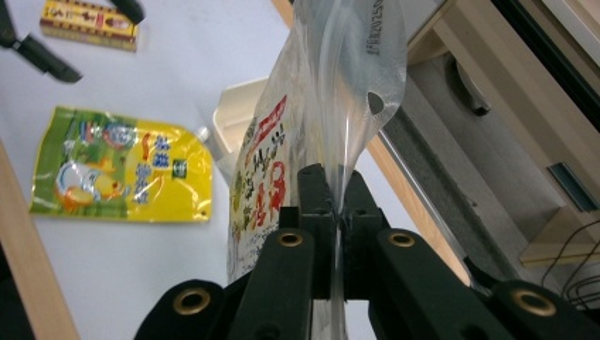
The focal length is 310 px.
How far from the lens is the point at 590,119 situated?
31.91 inches

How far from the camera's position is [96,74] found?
1.485 feet

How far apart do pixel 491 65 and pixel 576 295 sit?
108.1cm

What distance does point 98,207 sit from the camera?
37.1 centimetres

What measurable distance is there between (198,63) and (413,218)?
1.572 feet

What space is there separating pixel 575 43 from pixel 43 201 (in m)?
1.506

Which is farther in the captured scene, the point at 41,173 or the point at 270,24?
the point at 270,24

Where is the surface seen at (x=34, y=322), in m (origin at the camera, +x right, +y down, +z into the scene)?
(-0.283, 0.163, 0.328)

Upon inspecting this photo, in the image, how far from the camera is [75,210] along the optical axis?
1.182 ft

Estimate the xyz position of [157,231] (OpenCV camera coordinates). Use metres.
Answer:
(-0.184, 0.080, 0.400)

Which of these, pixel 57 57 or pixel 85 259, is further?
pixel 85 259

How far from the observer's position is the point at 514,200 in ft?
5.266

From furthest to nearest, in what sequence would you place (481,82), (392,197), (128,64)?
(481,82) > (392,197) > (128,64)

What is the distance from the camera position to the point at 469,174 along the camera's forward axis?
155.9 cm

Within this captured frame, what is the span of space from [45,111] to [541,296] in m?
0.530

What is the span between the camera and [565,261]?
1.271m

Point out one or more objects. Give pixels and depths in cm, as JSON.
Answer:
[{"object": "small flat packet", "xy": [88, 24], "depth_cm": 45.3}]

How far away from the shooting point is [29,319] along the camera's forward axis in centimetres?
32.9
